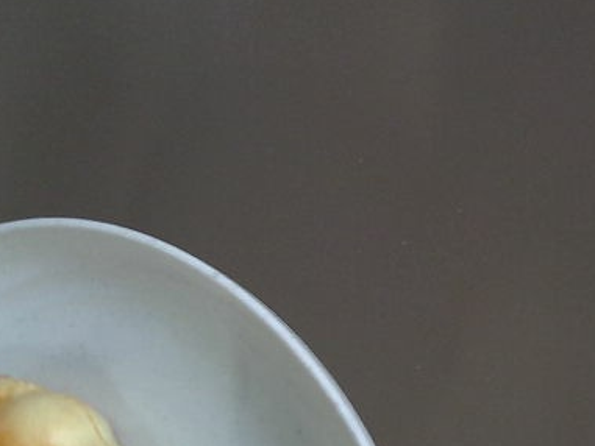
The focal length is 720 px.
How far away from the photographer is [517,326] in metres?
0.304

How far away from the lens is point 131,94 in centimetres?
47.0

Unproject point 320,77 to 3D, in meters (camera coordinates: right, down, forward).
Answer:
(0.013, -0.076, 0.383)

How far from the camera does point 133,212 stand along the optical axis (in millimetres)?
460

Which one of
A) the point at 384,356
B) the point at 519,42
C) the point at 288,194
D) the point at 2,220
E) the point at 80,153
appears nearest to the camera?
the point at 519,42

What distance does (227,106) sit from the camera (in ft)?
1.379

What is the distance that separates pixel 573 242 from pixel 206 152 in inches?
8.62

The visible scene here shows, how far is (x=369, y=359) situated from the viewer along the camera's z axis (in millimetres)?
349

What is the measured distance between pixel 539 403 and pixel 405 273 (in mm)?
87

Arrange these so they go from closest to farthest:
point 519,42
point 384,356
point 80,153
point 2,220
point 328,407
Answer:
point 328,407, point 519,42, point 384,356, point 80,153, point 2,220

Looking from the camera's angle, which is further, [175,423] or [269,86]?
[269,86]

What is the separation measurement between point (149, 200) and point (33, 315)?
280 millimetres

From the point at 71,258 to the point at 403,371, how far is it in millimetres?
206

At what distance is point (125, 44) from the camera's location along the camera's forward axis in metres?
0.477

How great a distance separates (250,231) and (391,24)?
0.433ft

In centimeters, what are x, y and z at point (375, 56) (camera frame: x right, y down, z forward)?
(3.9, -8.2, 36.3)

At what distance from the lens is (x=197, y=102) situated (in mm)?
434

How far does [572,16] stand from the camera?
304 mm

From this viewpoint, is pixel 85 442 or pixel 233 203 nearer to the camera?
pixel 85 442

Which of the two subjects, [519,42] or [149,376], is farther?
[519,42]

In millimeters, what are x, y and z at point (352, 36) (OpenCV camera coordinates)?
(28, -94, 373)

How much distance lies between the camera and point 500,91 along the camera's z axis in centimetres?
32.1

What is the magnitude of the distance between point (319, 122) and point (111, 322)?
22.9 cm
